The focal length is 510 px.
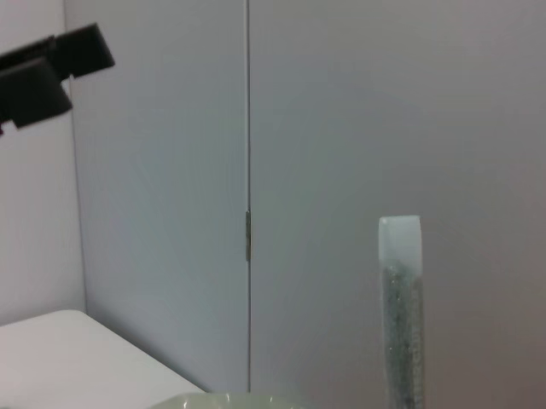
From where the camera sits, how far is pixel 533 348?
0.304 meters

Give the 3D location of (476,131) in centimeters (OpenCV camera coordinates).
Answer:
(11.8, -4.5, 31.1)

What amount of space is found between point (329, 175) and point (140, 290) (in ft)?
1.194

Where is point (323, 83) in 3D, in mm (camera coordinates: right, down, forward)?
(34, -93, 390)

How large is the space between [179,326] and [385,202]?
0.331m

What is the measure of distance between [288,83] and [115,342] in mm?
436

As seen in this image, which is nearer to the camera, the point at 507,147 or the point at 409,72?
the point at 507,147

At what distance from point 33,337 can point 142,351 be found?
15.3 cm

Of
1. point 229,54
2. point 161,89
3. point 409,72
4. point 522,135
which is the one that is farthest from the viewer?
point 161,89

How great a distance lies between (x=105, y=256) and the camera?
2.390 feet

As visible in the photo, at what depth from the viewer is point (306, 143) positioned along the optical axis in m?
0.410

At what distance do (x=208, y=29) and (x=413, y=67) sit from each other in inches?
8.78

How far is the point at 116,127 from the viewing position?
2.134 ft

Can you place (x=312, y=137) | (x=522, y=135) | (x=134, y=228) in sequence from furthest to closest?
1. (x=134, y=228)
2. (x=312, y=137)
3. (x=522, y=135)

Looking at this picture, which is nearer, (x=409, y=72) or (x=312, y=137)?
(x=409, y=72)

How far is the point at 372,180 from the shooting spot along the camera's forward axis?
369 mm

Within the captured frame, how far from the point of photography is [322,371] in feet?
1.413

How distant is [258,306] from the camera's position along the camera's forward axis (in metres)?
0.481

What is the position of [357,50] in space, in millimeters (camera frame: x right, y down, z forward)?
(55, -109, 364)

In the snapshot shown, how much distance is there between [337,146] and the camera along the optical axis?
0.388 m

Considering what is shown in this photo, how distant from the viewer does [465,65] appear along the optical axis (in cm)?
31.1

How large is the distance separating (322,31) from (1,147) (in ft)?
1.671

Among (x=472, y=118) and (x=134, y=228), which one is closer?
(x=472, y=118)
